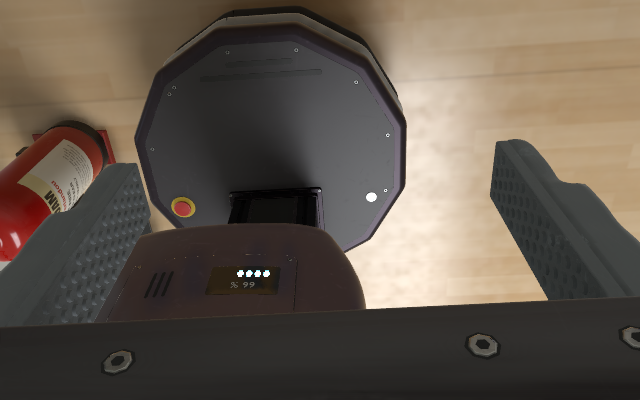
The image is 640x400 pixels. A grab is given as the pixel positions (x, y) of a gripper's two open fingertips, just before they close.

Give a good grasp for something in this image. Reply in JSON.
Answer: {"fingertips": [[168, 202], [196, 213]]}

